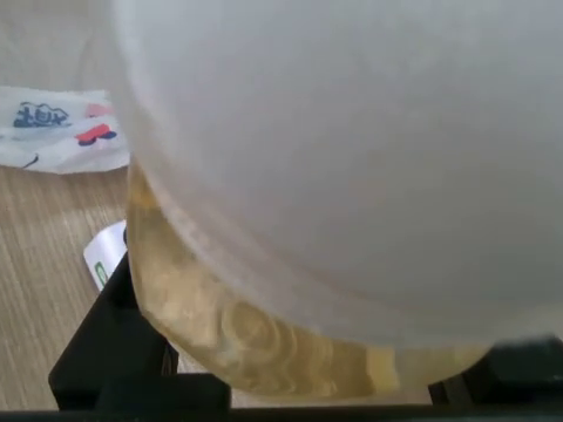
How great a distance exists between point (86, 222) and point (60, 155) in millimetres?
52

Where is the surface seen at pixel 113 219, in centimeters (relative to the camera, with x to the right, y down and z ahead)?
(-12.9, 0.7, 28.5)

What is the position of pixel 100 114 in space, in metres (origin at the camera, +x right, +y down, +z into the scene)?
(-0.138, -0.074, 0.281)

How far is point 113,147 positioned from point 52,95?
0.07m

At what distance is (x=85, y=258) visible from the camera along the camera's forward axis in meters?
0.27

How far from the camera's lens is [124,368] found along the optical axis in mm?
74

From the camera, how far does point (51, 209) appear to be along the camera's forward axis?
0.27 metres

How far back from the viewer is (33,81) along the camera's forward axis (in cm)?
28.6

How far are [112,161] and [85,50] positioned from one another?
11.5 cm

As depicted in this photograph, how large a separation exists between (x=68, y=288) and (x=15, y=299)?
32 millimetres

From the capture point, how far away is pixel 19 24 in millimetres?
298

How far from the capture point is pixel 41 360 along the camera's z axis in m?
0.23

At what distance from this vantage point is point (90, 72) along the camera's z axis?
1.041ft

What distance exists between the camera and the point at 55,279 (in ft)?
0.82

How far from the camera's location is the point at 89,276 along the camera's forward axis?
26.4 centimetres

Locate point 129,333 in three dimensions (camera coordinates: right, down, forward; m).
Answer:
(-0.033, 0.027, 0.081)
